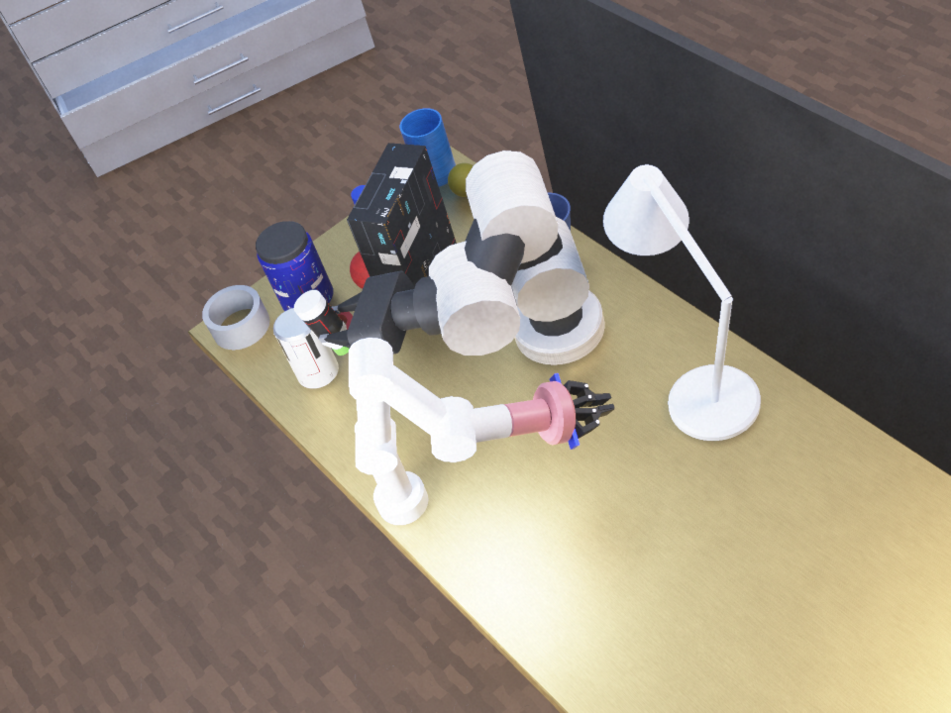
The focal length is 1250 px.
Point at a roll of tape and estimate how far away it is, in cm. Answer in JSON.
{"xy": [233, 304], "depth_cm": 203.6}
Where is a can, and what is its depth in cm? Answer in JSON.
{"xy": [305, 352], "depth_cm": 183.6}
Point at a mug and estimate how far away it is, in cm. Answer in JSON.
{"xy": [431, 136], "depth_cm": 205.6}
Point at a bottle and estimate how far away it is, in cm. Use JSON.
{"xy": [320, 317], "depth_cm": 173.5}
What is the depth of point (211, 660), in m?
2.456
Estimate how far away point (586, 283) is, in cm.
172.8
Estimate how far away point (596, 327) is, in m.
1.822
